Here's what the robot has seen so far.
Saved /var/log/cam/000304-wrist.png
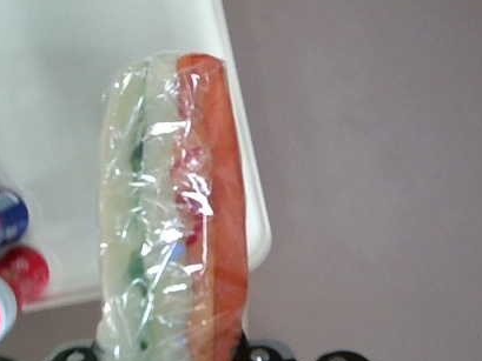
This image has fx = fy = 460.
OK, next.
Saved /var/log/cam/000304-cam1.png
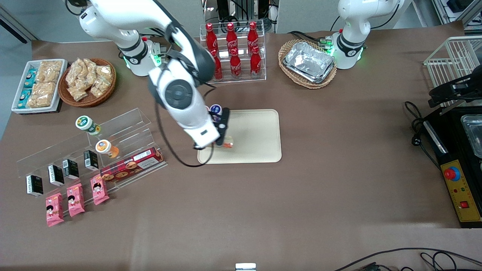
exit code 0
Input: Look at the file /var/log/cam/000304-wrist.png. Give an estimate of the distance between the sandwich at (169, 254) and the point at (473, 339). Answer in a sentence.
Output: The sandwich at (169, 254) and the point at (473, 339) are 0.392 m apart.
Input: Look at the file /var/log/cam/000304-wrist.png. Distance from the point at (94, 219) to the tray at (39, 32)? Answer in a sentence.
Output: distance from the tray at (39, 32) to the point at (94, 219) is roughly 0.167 m
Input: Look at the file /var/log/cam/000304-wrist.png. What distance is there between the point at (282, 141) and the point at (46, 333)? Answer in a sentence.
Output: The straight-line distance between the point at (282, 141) and the point at (46, 333) is 0.284 m.
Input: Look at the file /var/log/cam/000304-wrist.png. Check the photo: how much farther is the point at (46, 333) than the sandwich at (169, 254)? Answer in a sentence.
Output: The distance from the camera to the point at (46, 333) exceeds that to the sandwich at (169, 254) by 0.307 m.
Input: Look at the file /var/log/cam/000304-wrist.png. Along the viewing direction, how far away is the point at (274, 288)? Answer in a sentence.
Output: The point at (274, 288) sits 0.409 m from the camera.
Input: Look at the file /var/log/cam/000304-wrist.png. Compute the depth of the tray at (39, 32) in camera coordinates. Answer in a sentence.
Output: The estimated depth of the tray at (39, 32) from the camera is 0.366 m.
